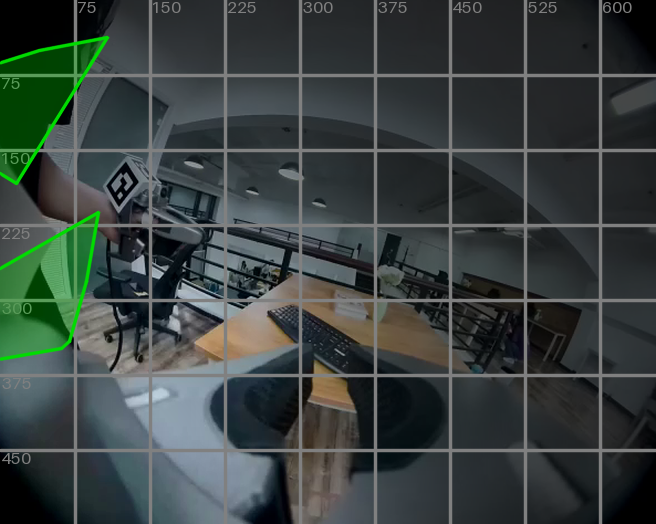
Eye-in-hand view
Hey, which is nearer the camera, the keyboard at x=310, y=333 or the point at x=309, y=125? Closer: the keyboard at x=310, y=333
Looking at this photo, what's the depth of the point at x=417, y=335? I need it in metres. Approximately 0.797 m.
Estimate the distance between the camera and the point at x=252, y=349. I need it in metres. Roughly 0.429 m from the viewpoint.
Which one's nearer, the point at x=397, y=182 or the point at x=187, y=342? The point at x=187, y=342 is closest.
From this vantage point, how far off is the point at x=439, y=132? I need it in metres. Roughly 1.174 m from the viewpoint.
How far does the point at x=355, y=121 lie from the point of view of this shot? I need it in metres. Depth: 1.243 m.
